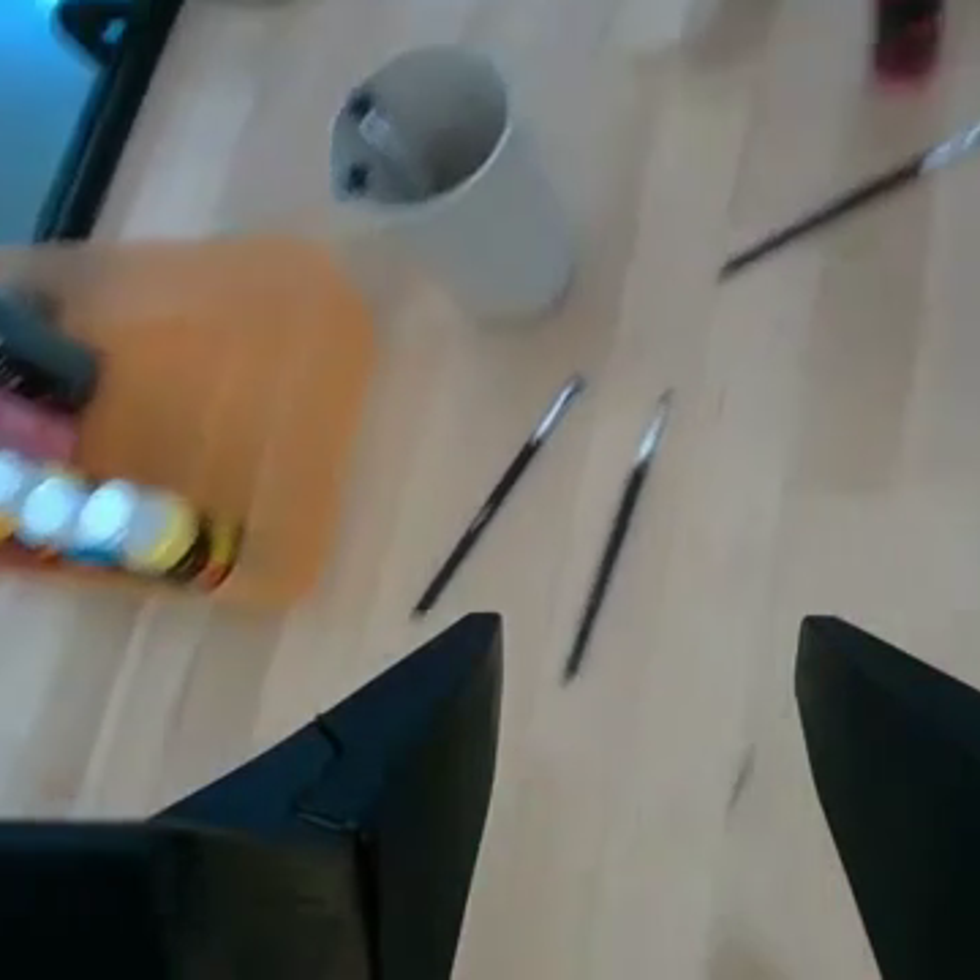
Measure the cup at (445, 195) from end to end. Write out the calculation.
Actual span ≈ 12.2 cm
Edge pixels: (387, 63), (500, 317)
Span in pixels = sqrt((500 - 387)^2 + (317 - 63)^2) = 278 px
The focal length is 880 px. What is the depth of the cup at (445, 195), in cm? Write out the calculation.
Depth = focal length * actual span / span in pixels = 880 * 12.2 / 278 = 38.6 cm
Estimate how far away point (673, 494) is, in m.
0.405
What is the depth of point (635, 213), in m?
0.457
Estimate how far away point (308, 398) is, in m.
0.428
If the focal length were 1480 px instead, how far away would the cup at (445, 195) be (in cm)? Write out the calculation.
Depth = focal length * actual span / span in pixels = 1480 * 12.2 / 278 = 64.9 cm
